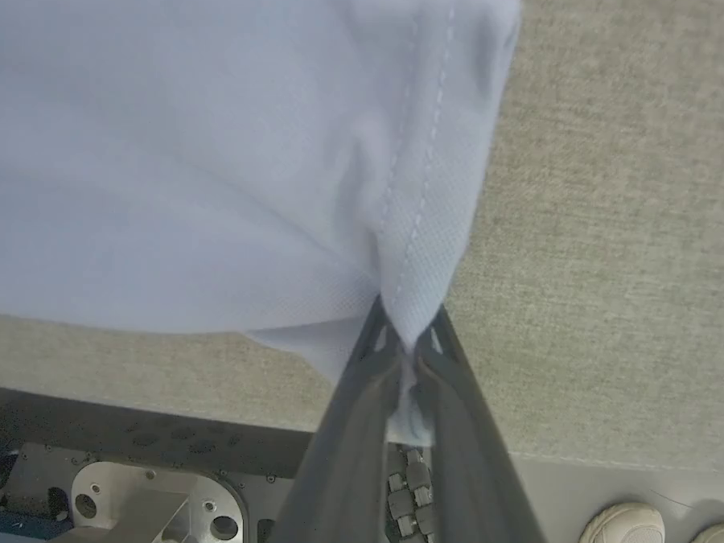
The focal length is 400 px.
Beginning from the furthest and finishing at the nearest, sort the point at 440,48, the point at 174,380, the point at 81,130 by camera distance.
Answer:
the point at 174,380
the point at 81,130
the point at 440,48

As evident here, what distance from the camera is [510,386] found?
11.4 centimetres

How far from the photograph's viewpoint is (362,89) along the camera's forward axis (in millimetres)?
88

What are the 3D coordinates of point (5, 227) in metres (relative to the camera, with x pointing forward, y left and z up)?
(0.116, 0.100, 0.012)

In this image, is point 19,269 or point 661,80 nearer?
point 661,80

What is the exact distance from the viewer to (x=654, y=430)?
11.0 cm

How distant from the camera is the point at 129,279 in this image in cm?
11.6

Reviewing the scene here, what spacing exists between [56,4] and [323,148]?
0.226 ft

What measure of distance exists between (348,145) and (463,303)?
52mm

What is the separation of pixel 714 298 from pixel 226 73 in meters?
0.136

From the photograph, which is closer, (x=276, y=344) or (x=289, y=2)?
(x=289, y=2)

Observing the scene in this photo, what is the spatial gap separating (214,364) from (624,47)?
13.9 cm

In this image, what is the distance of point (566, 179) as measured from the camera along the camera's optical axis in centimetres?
9.5

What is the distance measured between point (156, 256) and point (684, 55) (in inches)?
5.52

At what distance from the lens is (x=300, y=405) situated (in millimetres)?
128

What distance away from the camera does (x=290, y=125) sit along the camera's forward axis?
93mm

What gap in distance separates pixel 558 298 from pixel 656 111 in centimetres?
5.1

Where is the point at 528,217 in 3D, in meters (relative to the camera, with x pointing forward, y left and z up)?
(0.100, -0.043, 0.014)

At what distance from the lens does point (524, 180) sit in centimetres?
9.7

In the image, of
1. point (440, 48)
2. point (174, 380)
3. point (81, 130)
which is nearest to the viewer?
point (440, 48)

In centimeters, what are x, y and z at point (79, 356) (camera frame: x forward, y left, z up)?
(13.5, 9.1, -2.8)

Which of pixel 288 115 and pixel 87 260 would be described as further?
pixel 87 260

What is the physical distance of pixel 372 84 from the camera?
0.287ft
